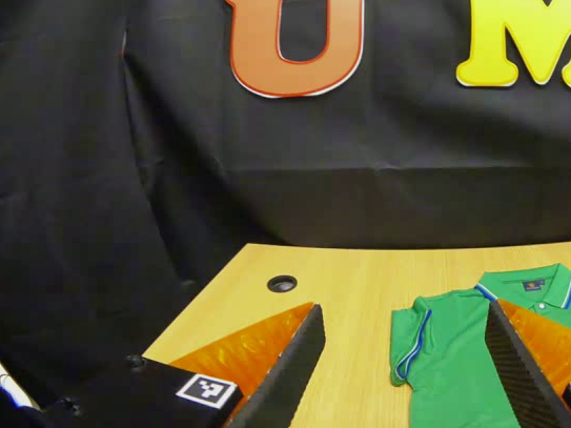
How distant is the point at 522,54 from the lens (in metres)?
0.387

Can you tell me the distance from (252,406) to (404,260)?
0.528 metres

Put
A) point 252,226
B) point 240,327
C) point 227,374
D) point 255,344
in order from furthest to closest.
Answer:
1. point 252,226
2. point 240,327
3. point 255,344
4. point 227,374

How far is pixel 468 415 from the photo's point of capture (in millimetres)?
237

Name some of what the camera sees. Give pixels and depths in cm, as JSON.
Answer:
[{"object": "pale wooden desk", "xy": [364, 420], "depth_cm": 27.1}]

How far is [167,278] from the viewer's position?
73.5 cm

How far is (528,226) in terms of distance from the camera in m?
0.505

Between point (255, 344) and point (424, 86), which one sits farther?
point (424, 86)

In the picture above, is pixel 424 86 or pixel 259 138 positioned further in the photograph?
pixel 259 138

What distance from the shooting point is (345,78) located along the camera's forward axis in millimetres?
521

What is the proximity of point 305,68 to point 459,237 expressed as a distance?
0.452m

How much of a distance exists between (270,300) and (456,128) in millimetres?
439

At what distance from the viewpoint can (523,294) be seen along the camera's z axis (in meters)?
0.384

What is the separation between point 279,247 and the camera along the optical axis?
0.689 meters

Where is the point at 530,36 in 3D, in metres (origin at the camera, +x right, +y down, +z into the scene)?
(0.378, -0.337, 0.368)

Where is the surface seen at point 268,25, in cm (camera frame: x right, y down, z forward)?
(-6.2, -37.9, 53.4)

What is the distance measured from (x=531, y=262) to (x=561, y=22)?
0.496 meters

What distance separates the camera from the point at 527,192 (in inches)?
18.85
